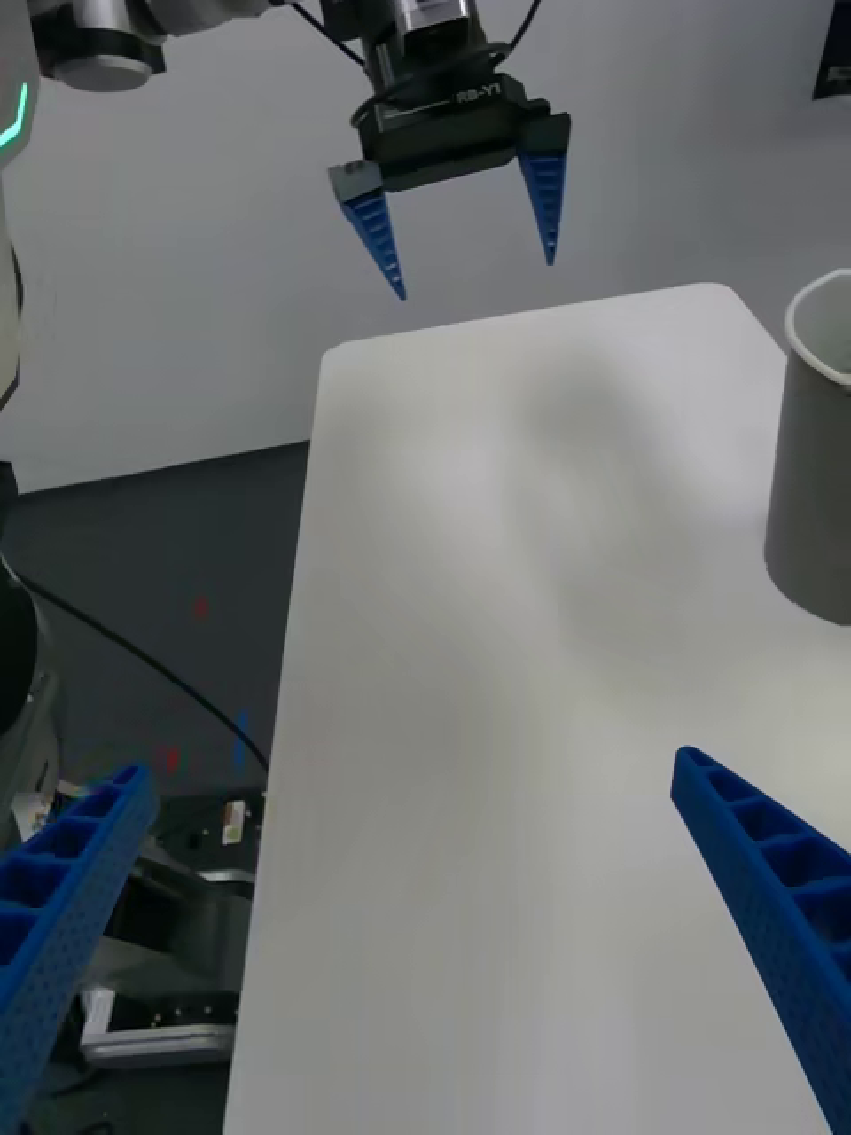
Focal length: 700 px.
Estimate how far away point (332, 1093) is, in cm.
39.9
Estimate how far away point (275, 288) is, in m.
1.789
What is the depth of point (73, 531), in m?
2.044
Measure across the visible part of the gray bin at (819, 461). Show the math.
Real size ≈ 25.9 cm
Edges: (807, 286), (807, 610)
Size in the image = 610 − 286 = 324 px
